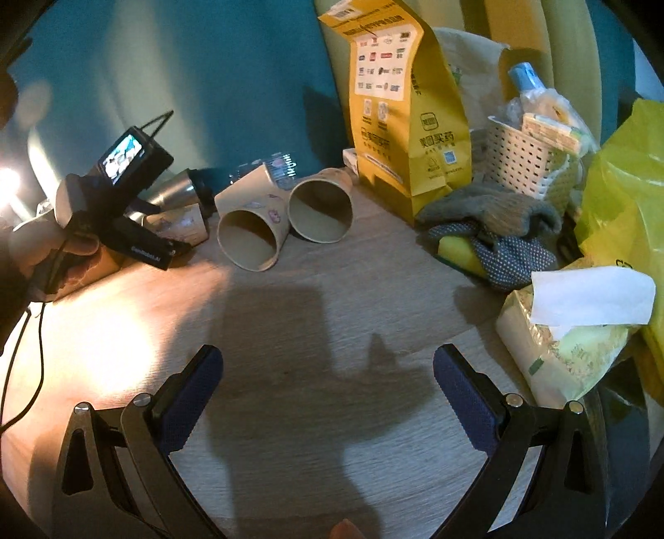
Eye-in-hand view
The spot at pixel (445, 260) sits 0.230 m from the camera.
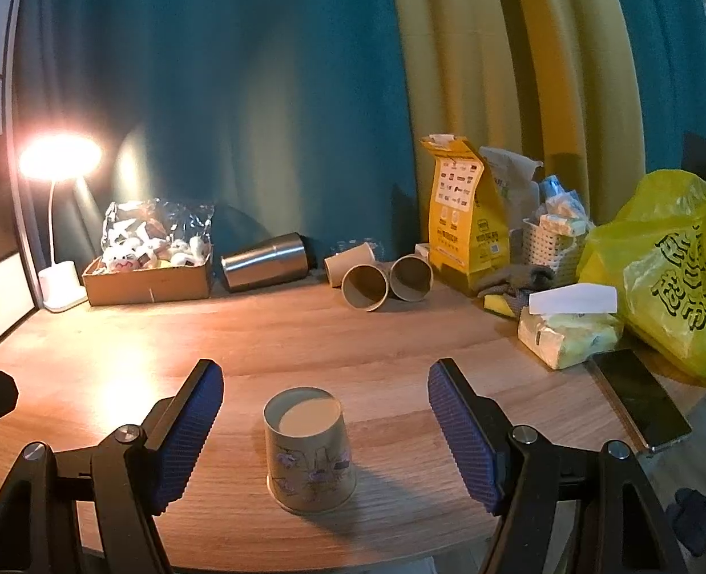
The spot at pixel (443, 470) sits 0.263 m from the camera.
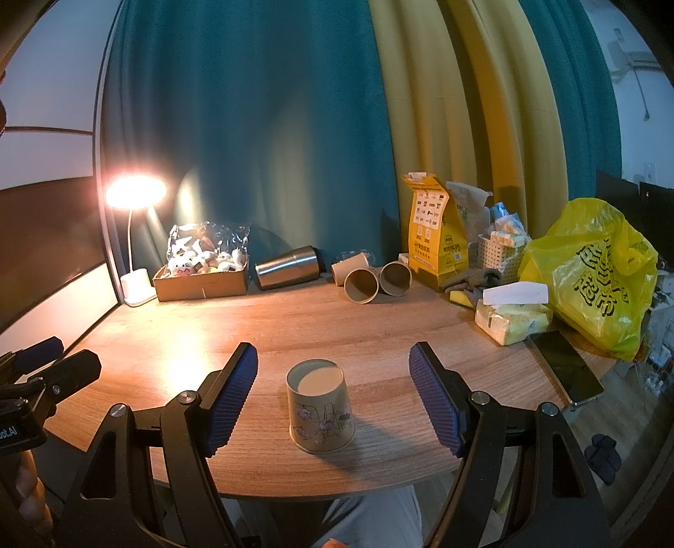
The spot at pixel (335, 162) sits 0.638 m from the camera.
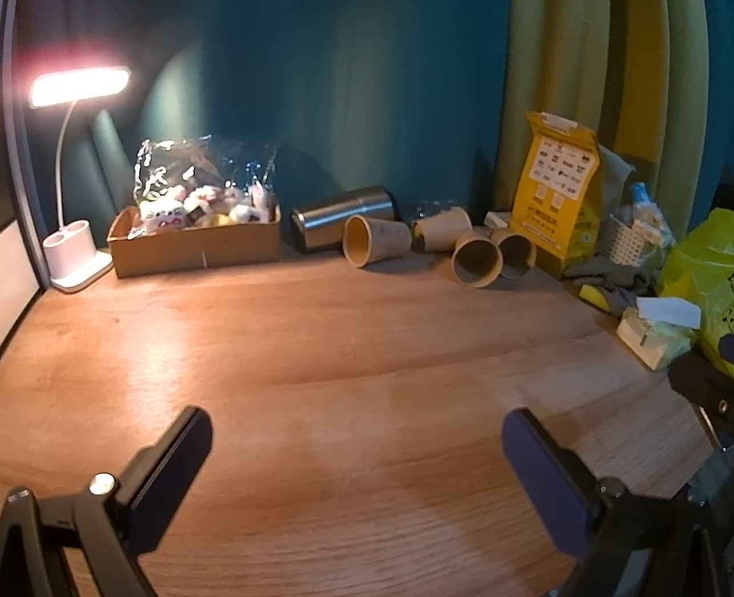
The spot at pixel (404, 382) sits 0.330 m from the camera.
